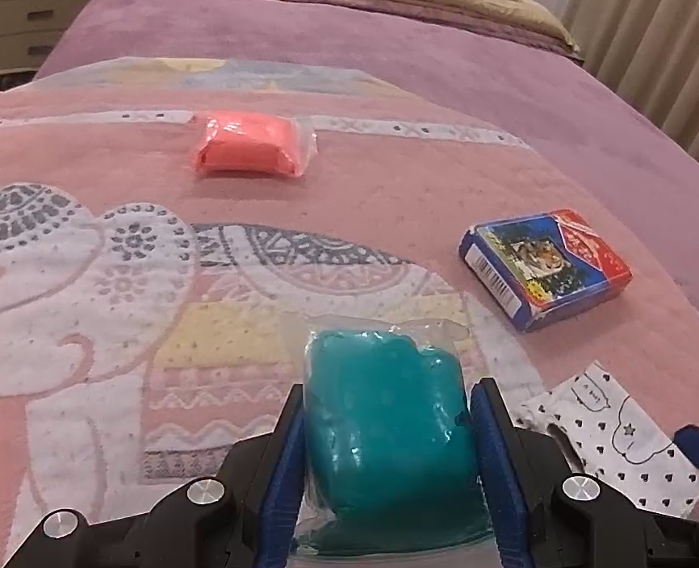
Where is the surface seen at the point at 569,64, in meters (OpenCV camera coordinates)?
(0.810, -0.829, 1.605)

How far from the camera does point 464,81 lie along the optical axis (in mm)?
1055

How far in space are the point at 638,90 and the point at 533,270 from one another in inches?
90.00

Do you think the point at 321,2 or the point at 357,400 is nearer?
the point at 357,400

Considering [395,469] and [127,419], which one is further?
[127,419]

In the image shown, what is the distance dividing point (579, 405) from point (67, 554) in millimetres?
191

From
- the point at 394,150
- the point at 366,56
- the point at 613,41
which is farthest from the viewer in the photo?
the point at 613,41

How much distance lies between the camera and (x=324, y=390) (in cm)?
10.5

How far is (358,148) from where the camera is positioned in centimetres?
30.2

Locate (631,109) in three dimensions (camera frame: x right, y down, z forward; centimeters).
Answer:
(93.1, -58.7, 139.5)

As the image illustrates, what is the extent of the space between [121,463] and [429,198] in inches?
8.44

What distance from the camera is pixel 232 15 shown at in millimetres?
1079

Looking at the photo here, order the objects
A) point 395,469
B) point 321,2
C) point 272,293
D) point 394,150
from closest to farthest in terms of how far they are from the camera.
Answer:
point 395,469, point 272,293, point 394,150, point 321,2

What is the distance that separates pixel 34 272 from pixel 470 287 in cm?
20.6

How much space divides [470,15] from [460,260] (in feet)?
5.21

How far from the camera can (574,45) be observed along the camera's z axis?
5.649 ft

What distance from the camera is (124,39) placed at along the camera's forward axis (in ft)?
2.83

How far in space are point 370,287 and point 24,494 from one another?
169 mm

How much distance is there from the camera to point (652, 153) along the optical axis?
3.592 ft

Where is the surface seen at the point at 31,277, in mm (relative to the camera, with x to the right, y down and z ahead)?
(-139, -2, 185)

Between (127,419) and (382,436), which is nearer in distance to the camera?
(382,436)

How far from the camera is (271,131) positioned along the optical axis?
0.26 metres

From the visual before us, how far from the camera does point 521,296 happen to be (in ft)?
0.72
